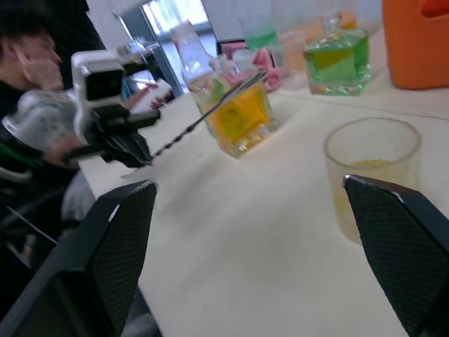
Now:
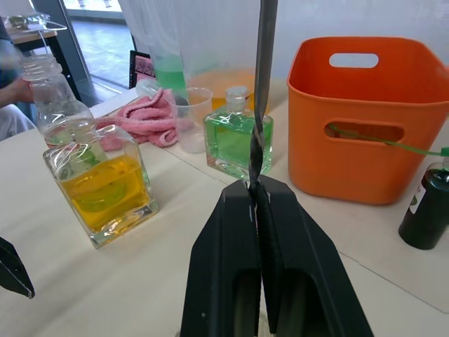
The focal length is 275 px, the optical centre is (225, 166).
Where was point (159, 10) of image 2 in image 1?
out of view
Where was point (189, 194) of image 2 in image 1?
[301, 116]
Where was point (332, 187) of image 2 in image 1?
[441, 72]
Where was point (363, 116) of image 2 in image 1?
out of view
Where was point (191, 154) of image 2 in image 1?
[295, 91]
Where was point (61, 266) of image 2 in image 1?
[215, 173]
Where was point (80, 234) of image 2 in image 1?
[222, 155]
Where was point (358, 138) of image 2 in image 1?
out of view
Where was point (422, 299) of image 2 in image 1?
out of view
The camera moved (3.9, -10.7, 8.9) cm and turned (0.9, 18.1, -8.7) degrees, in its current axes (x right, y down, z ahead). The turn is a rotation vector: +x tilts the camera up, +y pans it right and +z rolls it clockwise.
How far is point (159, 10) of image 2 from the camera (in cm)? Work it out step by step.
In image 1: out of view, so can't triangulate
Estimated depth: about 48.7 cm
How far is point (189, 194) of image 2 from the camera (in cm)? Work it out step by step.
In image 1: (301, 116)
Lens distortion: small
Without the rotation = (301, 116) rotated by (-0.9, -18.1, 8.7) degrees = (219, 127)
Shift in y = 127 - 194 = -67 px
Pixels from centre = 127 - 166 = -39 px
Depth = (focal length * move down - pixels from centre * move ahead) / shift = (275 * (-10.7) - (-39) * 8.9) / (-67) = (-2942.5 - (-347.1)) / (-67) = -2595.4 / (-67) = 38.7 cm
